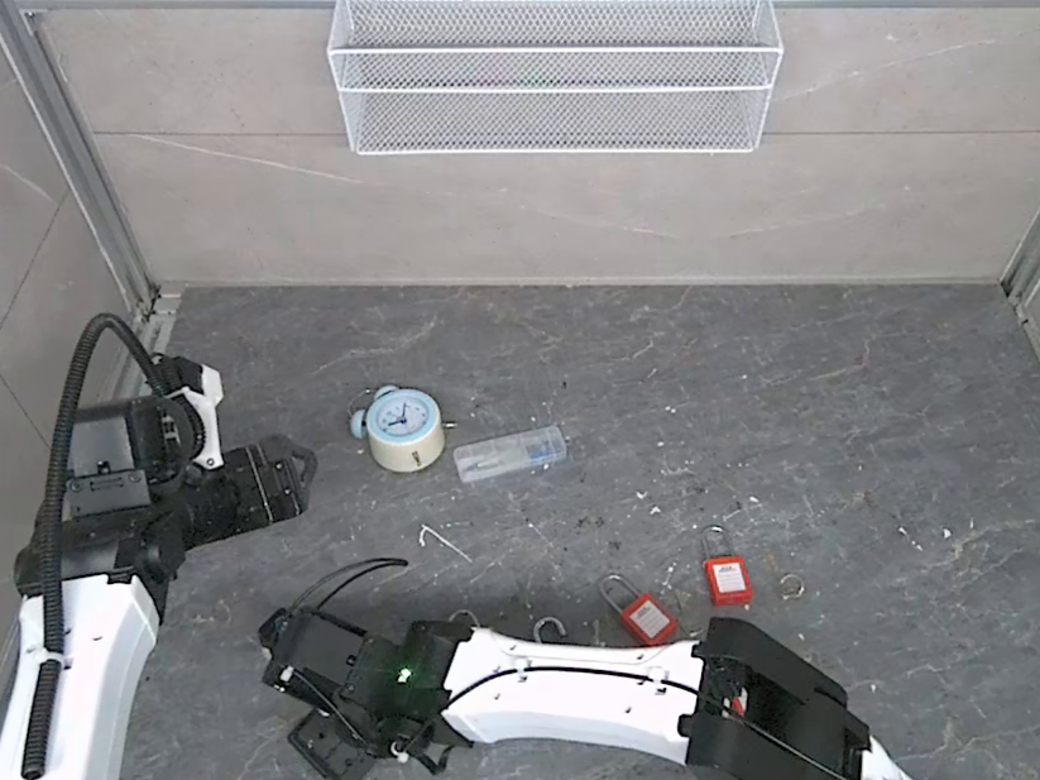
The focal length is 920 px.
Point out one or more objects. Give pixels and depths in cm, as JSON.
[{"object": "white wire basket", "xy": [398, 91], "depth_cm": 101.2}]
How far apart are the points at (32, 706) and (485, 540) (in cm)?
56.6
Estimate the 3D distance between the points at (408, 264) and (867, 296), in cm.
61.8
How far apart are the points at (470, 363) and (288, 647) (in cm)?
54.5
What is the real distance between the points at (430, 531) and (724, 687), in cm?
49.0
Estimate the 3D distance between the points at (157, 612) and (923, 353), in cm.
95.9
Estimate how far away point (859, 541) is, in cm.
99.5
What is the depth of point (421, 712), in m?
0.617
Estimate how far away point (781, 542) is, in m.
0.994
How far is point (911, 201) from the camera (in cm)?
117.3
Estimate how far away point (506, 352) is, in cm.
116.8
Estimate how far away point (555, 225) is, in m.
1.199
